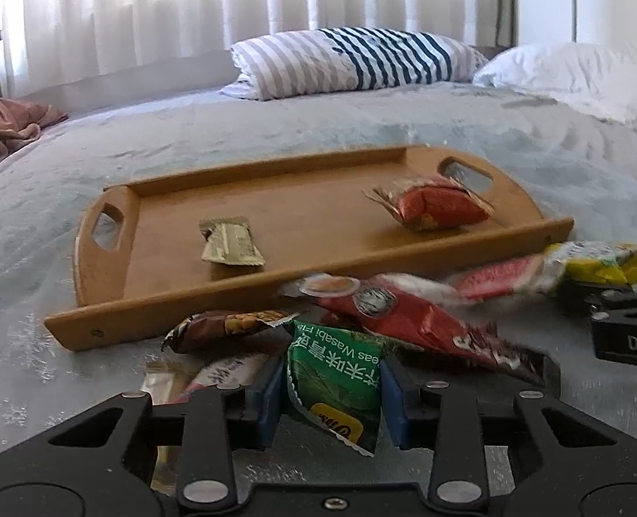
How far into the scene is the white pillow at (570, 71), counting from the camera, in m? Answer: The white pillow at (570, 71) sits about 1.078 m away.
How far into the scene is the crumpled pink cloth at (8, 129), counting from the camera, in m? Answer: The crumpled pink cloth at (8, 129) sits about 0.923 m away.
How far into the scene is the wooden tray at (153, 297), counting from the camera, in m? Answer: The wooden tray at (153, 297) sits about 0.228 m away.
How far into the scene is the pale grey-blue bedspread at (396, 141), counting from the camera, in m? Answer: The pale grey-blue bedspread at (396, 141) sits about 0.542 m away.
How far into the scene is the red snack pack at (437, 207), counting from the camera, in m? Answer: The red snack pack at (437, 207) sits about 0.312 m away.
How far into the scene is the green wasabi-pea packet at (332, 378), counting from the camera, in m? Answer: The green wasabi-pea packet at (332, 378) sits about 0.140 m away.
